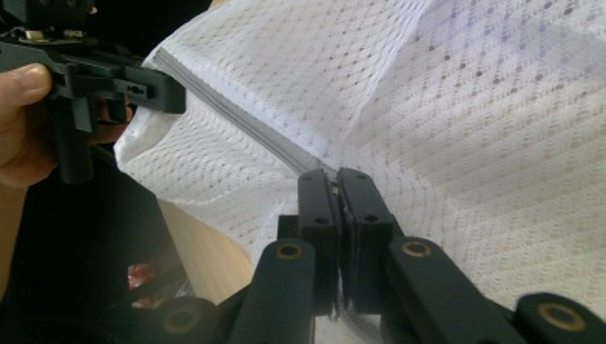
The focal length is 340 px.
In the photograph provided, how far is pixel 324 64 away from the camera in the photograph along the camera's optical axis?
152mm

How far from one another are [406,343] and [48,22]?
0.22 m

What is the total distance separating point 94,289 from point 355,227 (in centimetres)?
161.1

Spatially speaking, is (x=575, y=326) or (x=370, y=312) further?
(x=370, y=312)

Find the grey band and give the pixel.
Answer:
(230, 119)

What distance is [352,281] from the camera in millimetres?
78

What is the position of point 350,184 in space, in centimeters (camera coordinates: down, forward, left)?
(0.4, 9.5, -1.4)

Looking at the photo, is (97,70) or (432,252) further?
(97,70)

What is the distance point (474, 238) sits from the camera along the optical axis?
0.376 ft

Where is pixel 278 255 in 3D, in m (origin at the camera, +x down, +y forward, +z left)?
(0.017, 0.067, 0.005)

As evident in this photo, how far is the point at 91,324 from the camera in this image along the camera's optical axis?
1.26 meters

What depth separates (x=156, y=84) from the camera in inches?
6.13

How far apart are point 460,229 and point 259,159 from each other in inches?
3.42

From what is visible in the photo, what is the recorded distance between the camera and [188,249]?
29.0cm

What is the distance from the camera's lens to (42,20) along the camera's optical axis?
0.17 meters

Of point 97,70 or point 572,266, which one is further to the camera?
point 97,70

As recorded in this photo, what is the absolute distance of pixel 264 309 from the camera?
0.171 feet

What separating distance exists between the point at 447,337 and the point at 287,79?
0.13 meters
